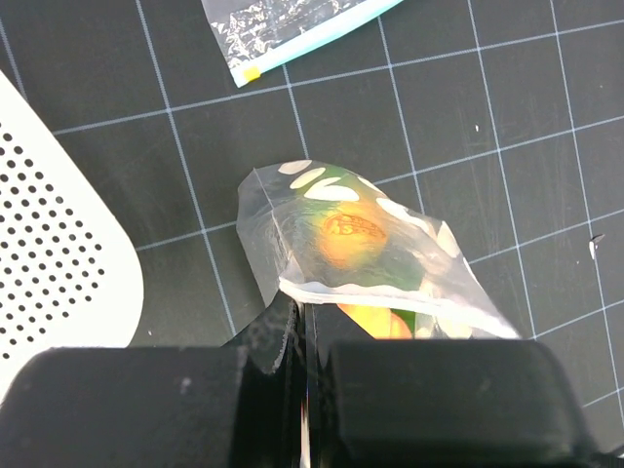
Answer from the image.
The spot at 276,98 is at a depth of 35.0cm.
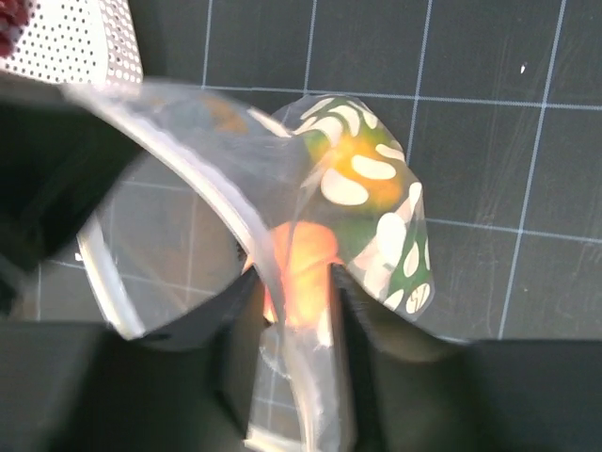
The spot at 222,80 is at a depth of 37.4cm.
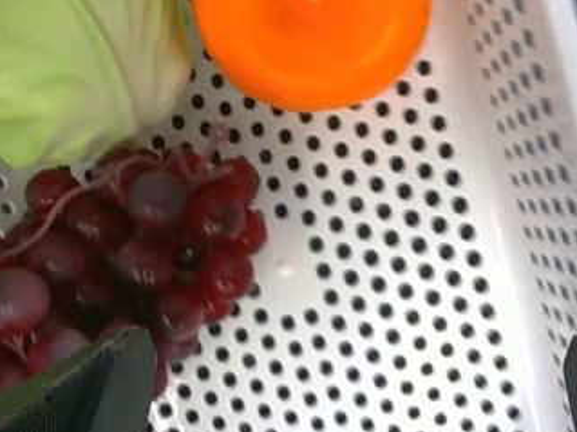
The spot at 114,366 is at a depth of 12.9cm.
